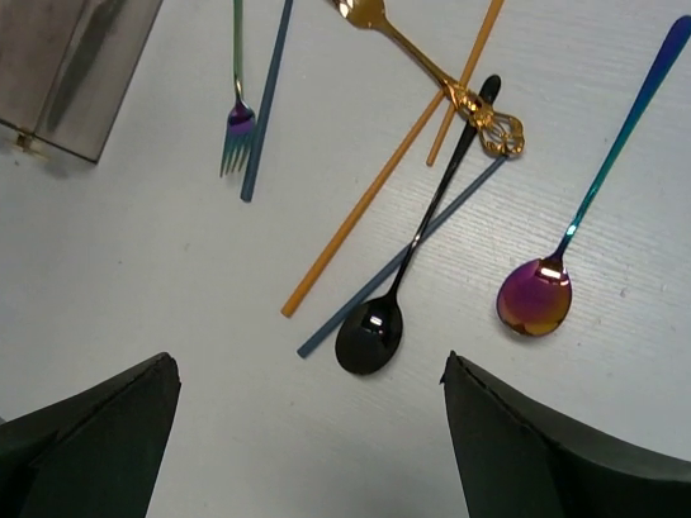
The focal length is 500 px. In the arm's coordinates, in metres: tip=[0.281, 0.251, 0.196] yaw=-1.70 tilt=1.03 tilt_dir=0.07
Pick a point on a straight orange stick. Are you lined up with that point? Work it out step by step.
Straight orange stick: pixel (445, 127)
Where the gripper would land if lowered vertically: (410, 367)
Gap right in the image ≈ 0.026 m
Gap up in the image ≈ 0.156 m
Image right, in the arm's axes = (cos(yaw), sin(yaw)) = (cos(-1.70), sin(-1.70)) = (-0.129, -0.992)
Image up, in the arm's axes = (-sin(yaw), cos(yaw)) = (0.992, -0.129)
Move = gap right × image right + gap up × image up = 0.026 × (-0.129, -0.992) + 0.156 × (0.992, -0.129) = (0.151, -0.046) m
New position = tip + move = (0.281, 0.251) + (0.151, -0.046) = (0.432, 0.205) m
Length of the move = √(0.151² + (-0.046)²) = 0.158 m
Lined up (within 0.02 m)? 0.158 ≥ 0.02, so no
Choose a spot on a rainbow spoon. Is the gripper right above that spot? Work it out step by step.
Rainbow spoon: pixel (535, 296)
Where the gripper would land if lowered vertically: (410, 367)
Gap right in the image ≈ 0.075 m
Gap up in the image ≈ 0.040 m
Image right, in the arm's axes = (cos(yaw), sin(yaw)) = (cos(-1.70), sin(-1.70)) = (-0.129, -0.992)
Image up, in the arm's axes = (-sin(yaw), cos(yaw)) = (0.992, -0.129)
Move = gap right × image right + gap up × image up = 0.075 × (-0.129, -0.992) + 0.040 × (0.992, -0.129) = (0.030, -0.080) m
New position = tip + move = (0.281, 0.251) + (0.030, -0.080) = (0.311, 0.171) m
Length of the move = √(0.030² + (-0.080)²) = 0.085 m
Lined up (within 0.02 m)? 0.085 ≥ 0.02, so no
